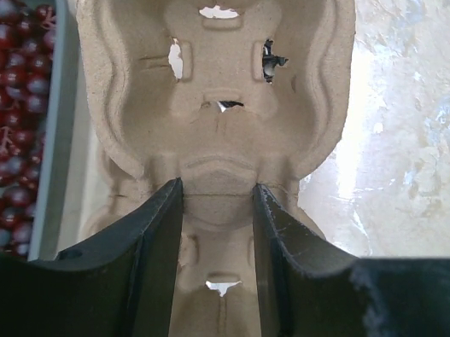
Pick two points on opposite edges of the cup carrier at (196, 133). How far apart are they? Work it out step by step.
Actual span ≈ 10.0 cm
Edges: (96, 133), (341, 133)
Span in the image = 341 - 96 = 245 px
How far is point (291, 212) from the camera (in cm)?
14.8
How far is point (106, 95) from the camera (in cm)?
13.3
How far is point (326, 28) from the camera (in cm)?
12.8
